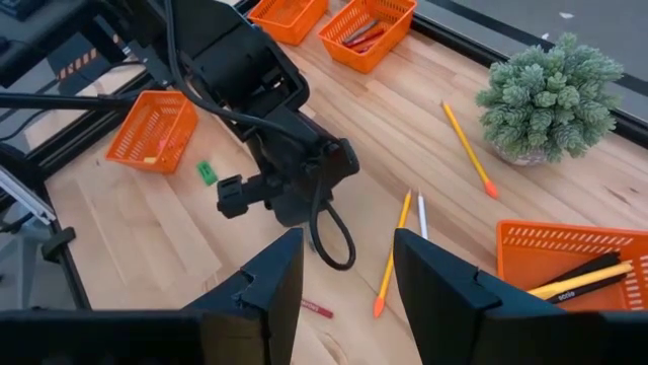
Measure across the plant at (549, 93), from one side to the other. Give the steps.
Physical span: about 13.4 cm
Edges: (532, 47), (574, 156)
Apparent span = sqrt((574 - 532)^2 + (156 - 47)^2) = 117 px
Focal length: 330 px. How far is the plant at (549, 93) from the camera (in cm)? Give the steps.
Depth = focal length * physical span / apparent span = 330 * 13.4 / 117 = 37.8 cm
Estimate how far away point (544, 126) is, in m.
0.352
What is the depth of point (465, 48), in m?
0.556
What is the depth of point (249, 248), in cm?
48.4
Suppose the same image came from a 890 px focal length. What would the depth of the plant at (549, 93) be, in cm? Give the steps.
Depth = focal length * physical span / apparent span = 890 * 13.4 / 117 = 101.9 cm
